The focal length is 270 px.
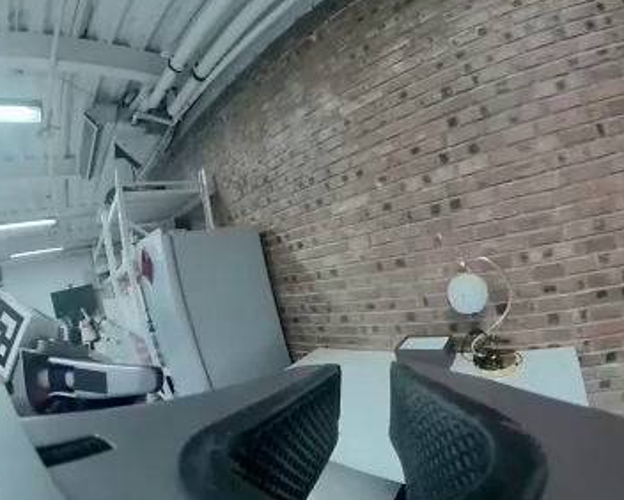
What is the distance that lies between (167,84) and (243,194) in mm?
905

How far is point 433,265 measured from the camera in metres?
0.96

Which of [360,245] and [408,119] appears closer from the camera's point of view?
[408,119]

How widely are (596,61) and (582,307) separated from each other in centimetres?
83.3

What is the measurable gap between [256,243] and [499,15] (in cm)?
156.4

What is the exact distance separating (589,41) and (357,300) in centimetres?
138.9

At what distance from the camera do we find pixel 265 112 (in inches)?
59.04

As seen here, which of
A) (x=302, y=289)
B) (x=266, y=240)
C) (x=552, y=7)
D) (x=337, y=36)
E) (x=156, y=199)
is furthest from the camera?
(x=156, y=199)

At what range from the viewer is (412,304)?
1.05m

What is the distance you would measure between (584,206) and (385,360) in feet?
3.17

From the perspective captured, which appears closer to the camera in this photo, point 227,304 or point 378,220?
point 378,220

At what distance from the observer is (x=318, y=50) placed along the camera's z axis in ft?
3.85

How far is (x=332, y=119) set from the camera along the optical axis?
117.9 centimetres

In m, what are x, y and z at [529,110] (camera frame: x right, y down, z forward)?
(0.692, -0.458, 0.624)

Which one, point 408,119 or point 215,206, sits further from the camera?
point 215,206

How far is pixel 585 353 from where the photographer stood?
1.962ft

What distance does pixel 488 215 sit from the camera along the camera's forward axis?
2.580 ft

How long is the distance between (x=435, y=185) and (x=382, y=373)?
2.503 feet

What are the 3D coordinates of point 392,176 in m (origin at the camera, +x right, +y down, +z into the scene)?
(0.319, -0.298, 1.018)

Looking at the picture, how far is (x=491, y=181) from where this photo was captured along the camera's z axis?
757 millimetres

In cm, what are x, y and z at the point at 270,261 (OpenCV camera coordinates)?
(-25.2, 7.0, 164.5)

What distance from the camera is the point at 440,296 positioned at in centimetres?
95.8

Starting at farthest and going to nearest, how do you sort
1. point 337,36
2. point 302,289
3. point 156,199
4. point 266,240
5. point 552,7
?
1. point 156,199
2. point 266,240
3. point 302,289
4. point 337,36
5. point 552,7
